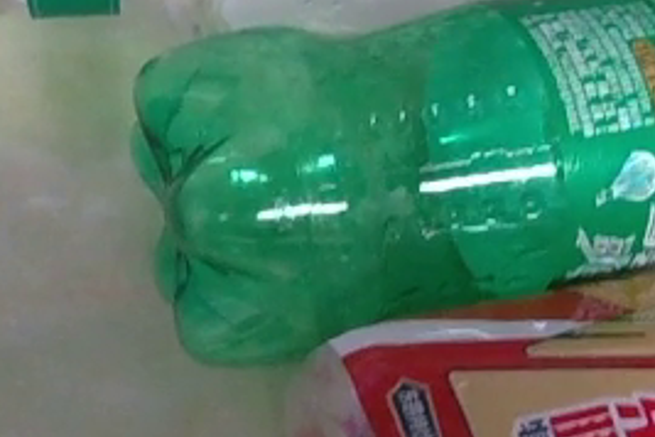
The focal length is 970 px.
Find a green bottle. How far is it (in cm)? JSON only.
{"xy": [513, 146], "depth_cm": 16.5}
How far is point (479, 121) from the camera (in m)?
0.165
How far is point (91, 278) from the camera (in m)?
0.203
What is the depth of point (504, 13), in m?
0.179
